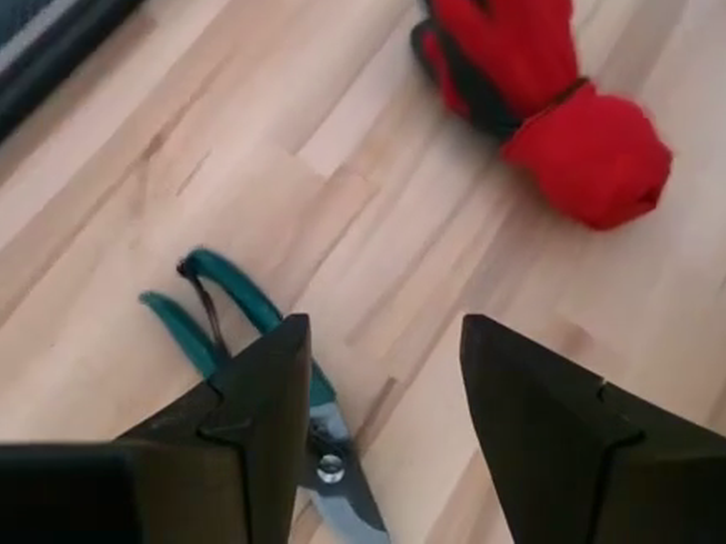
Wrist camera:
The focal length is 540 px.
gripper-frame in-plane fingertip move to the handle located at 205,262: left: 3.0 inches and down: 1.5 inches
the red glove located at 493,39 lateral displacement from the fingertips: right: 2.5 inches
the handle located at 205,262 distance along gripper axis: 5.6 inches
